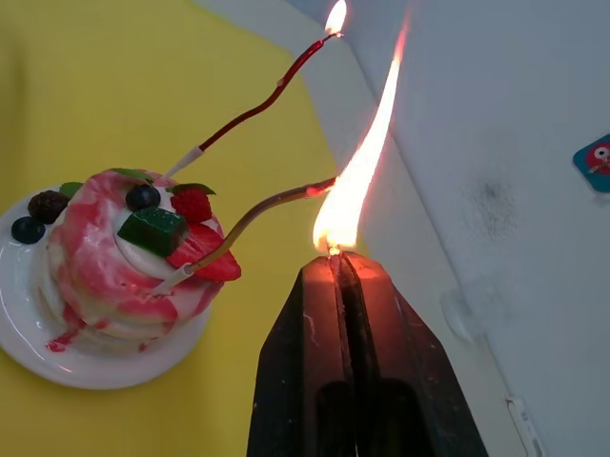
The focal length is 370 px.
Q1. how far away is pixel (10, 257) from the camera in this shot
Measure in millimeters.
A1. ~183 millimeters

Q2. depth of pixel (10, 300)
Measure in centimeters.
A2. ~17.5 centimeters

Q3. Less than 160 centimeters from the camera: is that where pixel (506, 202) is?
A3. yes

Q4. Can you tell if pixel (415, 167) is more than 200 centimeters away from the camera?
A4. no

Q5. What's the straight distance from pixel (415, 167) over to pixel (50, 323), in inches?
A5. ~29.2 inches

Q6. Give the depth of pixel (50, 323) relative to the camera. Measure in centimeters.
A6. ~17.7 centimeters

